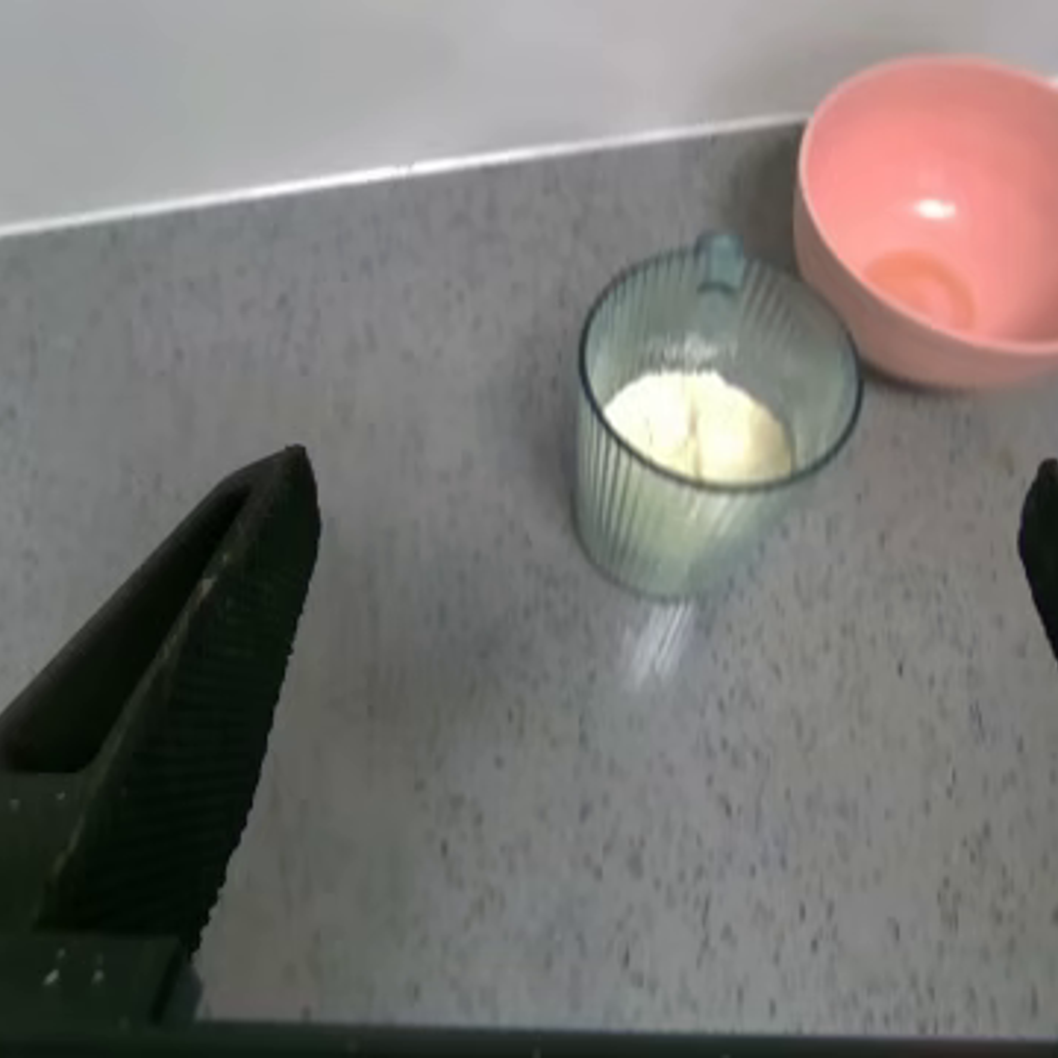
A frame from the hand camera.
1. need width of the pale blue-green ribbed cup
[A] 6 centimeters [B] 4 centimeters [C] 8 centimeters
C
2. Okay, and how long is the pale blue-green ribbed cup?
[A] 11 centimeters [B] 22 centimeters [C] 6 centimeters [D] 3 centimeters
A
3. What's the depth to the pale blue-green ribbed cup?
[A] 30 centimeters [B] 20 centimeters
A
